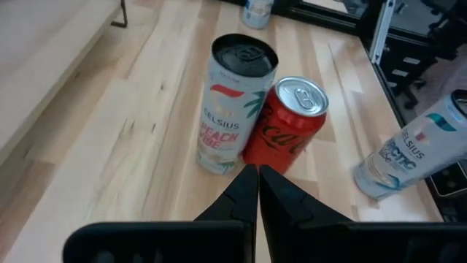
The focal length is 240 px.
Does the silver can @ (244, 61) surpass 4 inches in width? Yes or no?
No.

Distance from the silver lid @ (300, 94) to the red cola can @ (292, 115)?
1.1 inches.

